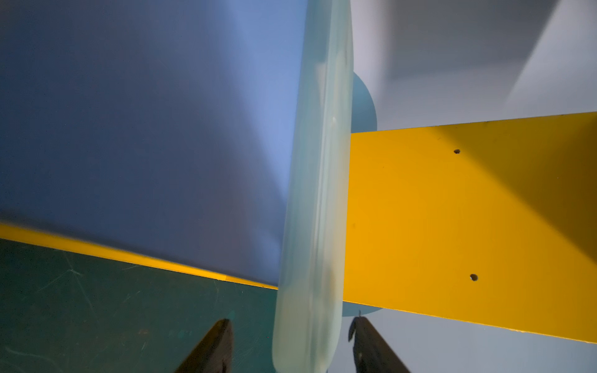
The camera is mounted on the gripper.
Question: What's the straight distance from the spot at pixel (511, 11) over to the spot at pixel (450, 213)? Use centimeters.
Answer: They're about 21 cm apart.

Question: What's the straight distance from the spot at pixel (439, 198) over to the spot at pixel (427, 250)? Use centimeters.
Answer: They're about 5 cm apart.

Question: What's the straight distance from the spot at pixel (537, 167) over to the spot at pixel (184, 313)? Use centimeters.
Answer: They're about 38 cm apart.

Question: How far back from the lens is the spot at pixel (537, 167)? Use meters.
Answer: Looks like 0.20 m.

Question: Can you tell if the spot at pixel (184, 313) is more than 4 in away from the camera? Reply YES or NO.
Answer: YES.

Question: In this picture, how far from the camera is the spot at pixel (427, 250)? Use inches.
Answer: Around 8 in.

